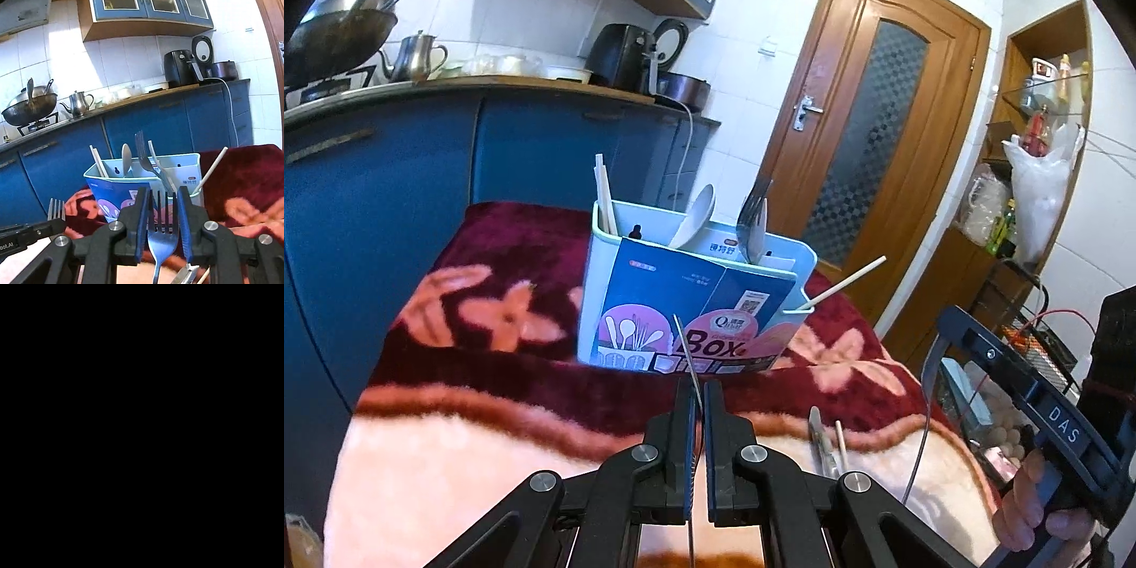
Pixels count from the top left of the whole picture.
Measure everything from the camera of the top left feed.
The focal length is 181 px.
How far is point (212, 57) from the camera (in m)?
1.500
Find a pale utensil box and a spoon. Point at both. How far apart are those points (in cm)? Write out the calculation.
Pale utensil box: at (185, 168), depth ≈ 28.7 cm
Spoon: at (126, 157), depth ≈ 29.3 cm
Difference in the image plane ≈ 9.6 cm
Depth difference = 29.3 − 28.7 = 0.6 cm
Total distance = √(difference in the image plane² + depth difference²) = √(9.6² + 0.6²) = 9.6 cm
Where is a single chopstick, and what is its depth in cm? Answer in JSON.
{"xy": [212, 166], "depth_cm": 21.7}
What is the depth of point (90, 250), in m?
0.061
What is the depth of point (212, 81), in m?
1.236
